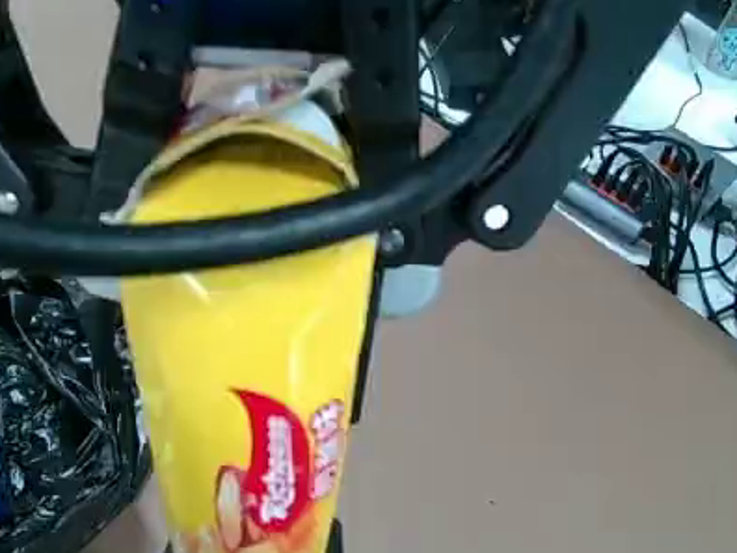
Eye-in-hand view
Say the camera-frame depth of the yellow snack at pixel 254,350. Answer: 7.9 centimeters
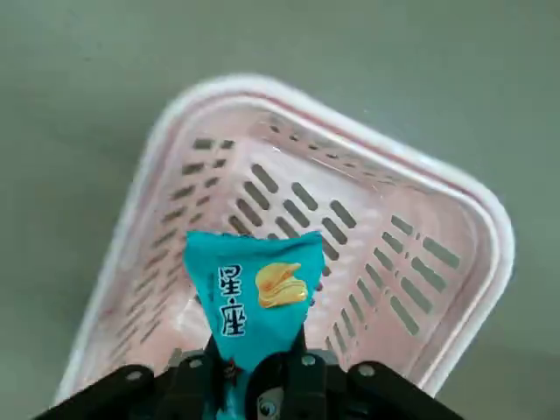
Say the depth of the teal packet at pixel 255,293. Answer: 12.4 centimeters
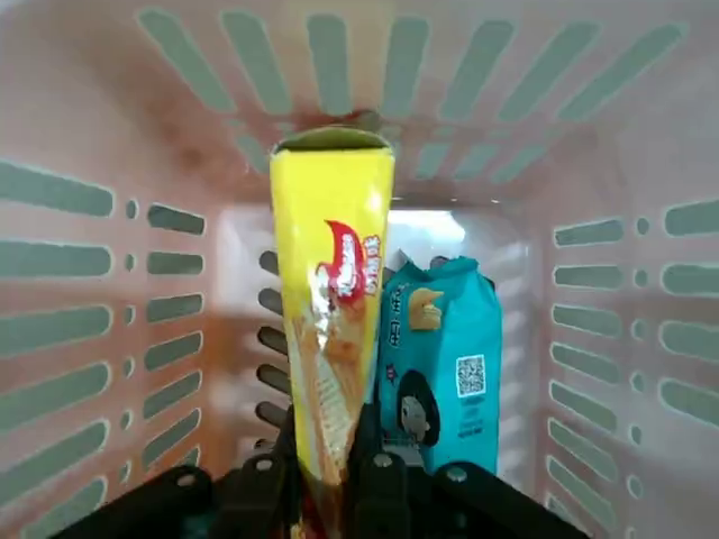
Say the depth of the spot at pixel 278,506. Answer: 9.5 centimeters
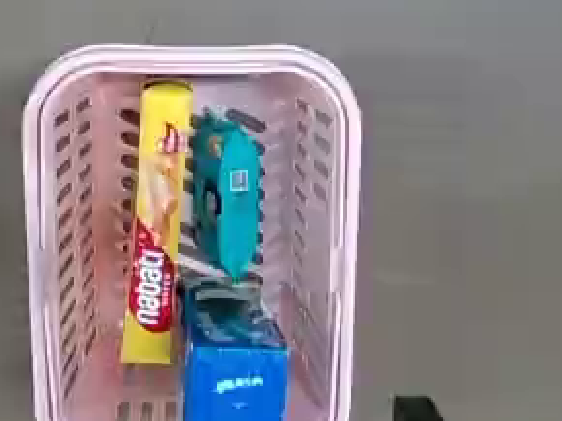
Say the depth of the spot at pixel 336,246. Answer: 47.6 centimeters
